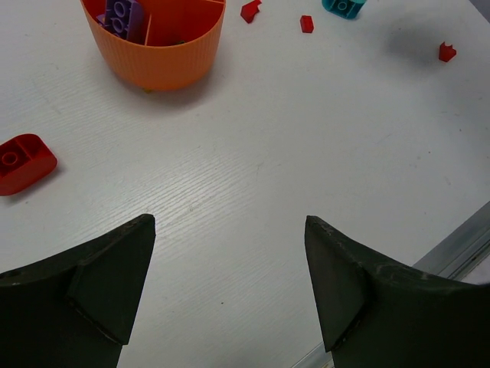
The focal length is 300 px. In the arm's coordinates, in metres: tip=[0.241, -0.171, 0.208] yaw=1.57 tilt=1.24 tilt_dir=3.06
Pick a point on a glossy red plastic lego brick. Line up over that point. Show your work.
Glossy red plastic lego brick: at (26, 159)
Going straight down, the gripper lands at: (198, 261)
Error right in the image ≈ -0.176 m
Error up in the image ≈ 0.090 m
Image right, in the arm's axes = (cos(yaw), sin(yaw)) = (cos(1.57), sin(1.57)) = (0.001, 1.000)
Image up, in the arm's axes = (-sin(yaw), cos(yaw)) = (-1.000, 0.001)
Move = error right * image right + error up * image up = -0.176 * (0.001, 1.000) + 0.090 * (-1.000, 0.001) = (-0.090, -0.176) m
Goal = tip + move = (0.241, -0.171) + (-0.090, -0.176) = (0.151, -0.347) m
Length of the move = sqrt((-0.090)^2 + (-0.176)^2) = 0.198 m
Lined up already (within 0.02 m)? 0.198 >= 0.02, so no
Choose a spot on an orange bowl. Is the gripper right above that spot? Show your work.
Orange bowl: at (164, 64)
Going straight down, the gripper lands at: (198, 261)
Error right in the image ≈ -0.051 m
Error up in the image ≈ 0.192 m
Image right, in the arm's axes = (cos(yaw), sin(yaw)) = (cos(1.57), sin(1.57)) = (0.001, 1.000)
Image up, in the arm's axes = (-sin(yaw), cos(yaw)) = (-1.000, 0.001)
Move = error right * image right + error up * image up = -0.051 * (0.001, 1.000) + 0.192 * (-1.000, 0.001) = (-0.192, -0.051) m
Goal = tip + move = (0.241, -0.171) + (-0.192, -0.051) = (0.049, -0.222) m
Length of the move = sqrt((-0.192)^2 + (-0.051)^2) = 0.199 m
Lined up (within 0.02 m)? 0.199 >= 0.02, so no
